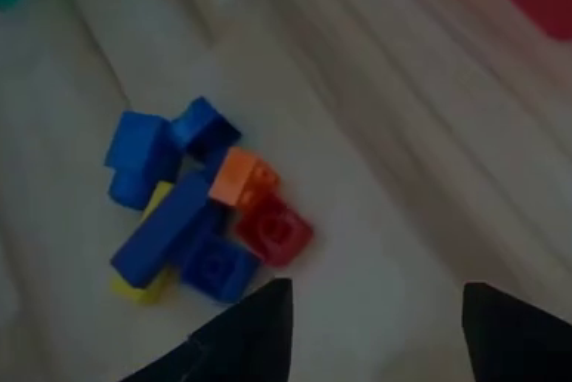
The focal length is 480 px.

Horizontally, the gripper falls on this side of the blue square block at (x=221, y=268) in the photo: right
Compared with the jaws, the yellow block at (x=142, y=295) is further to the left in the image.
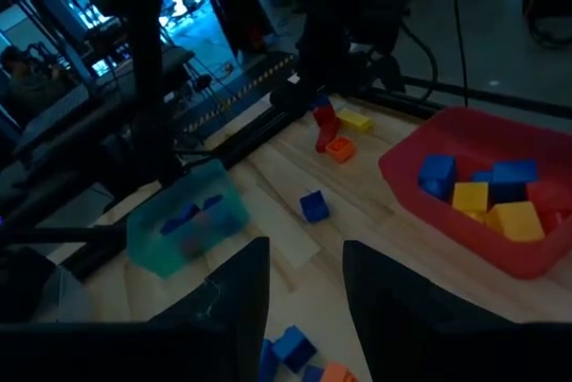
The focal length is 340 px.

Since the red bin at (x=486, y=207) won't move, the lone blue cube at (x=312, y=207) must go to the right in the image to meet it.
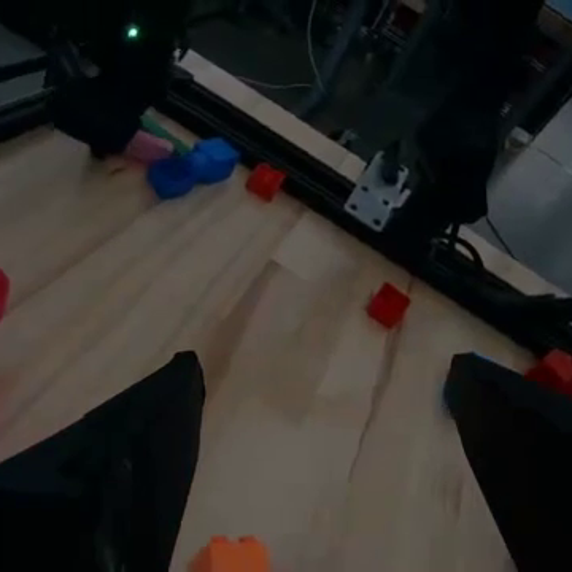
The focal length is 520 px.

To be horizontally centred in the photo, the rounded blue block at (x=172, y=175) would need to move right.
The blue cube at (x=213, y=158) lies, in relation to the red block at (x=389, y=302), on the left side of it in the image.
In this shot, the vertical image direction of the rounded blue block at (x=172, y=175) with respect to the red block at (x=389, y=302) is up.
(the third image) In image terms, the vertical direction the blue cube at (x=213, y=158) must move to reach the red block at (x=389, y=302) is down.
